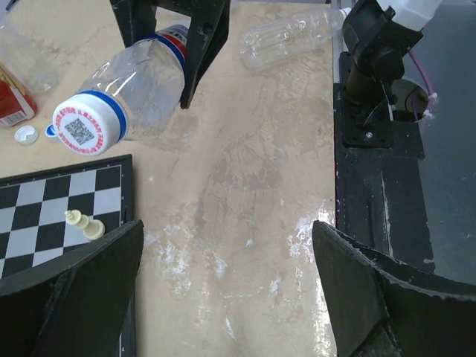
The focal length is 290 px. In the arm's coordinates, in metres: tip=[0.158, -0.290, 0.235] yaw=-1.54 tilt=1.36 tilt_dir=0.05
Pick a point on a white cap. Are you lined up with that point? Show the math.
White cap: at (90, 123)
Spot straight below the gripper: (249, 295)
Gap right in the image ≈ -0.062 m
Gap up in the image ≈ 0.039 m
Image right, in the arm's axes = (cos(yaw), sin(yaw)) = (cos(-1.54), sin(-1.54)) = (0.031, -1.000)
Image up, in the arm's axes = (-sin(yaw), cos(yaw)) = (1.000, 0.031)
Move = gap right × image right + gap up × image up = -0.062 × (0.031, -1.000) + 0.039 × (1.000, 0.031) = (0.037, 0.063) m
New position = tip + move = (0.158, -0.290) + (0.037, 0.063) = (0.195, -0.227) m
Distance to move = √(0.037² + 0.063²) = 0.073 m
Lined up (within 0.02 m)? 0.073 ≥ 0.02, so no
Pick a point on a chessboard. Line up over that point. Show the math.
Chessboard: at (37, 236)
Spot straight below the gripper: (249, 295)
Gap right in the image ≈ -0.267 m
Gap up in the image ≈ 0.069 m
Image right, in the arm's axes = (cos(yaw), sin(yaw)) = (cos(-1.54), sin(-1.54)) = (0.031, -1.000)
Image up, in the arm's axes = (-sin(yaw), cos(yaw)) = (1.000, 0.031)
Move = gap right × image right + gap up × image up = -0.267 × (0.031, -1.000) + 0.069 × (1.000, 0.031) = (0.061, 0.269) m
New position = tip + move = (0.158, -0.290) + (0.061, 0.269) = (0.219, -0.021) m
Distance to move = √(0.061² + 0.269²) = 0.276 m
Lined up to begin with (within 0.02 m)? 0.276 ≥ 0.02, so no
